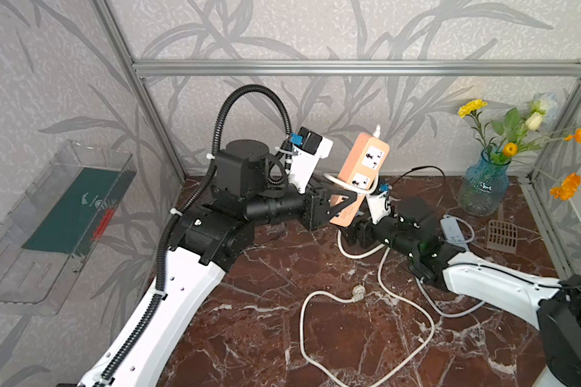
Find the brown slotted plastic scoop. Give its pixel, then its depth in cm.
(502, 234), 105.1 cm
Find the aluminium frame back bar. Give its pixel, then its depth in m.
(295, 68), 1.375 m
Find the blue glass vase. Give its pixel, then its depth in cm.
(483, 188), 104.8 cm
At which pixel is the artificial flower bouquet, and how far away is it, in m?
(503, 140), 1.025 m
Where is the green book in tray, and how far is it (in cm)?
(75, 223), 68.1 cm
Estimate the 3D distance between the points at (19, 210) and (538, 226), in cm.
125.2
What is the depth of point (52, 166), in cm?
71.8
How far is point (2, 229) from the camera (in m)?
0.612
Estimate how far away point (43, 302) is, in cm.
55.0
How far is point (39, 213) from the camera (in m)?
0.696
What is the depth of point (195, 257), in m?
0.446
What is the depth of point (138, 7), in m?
0.859
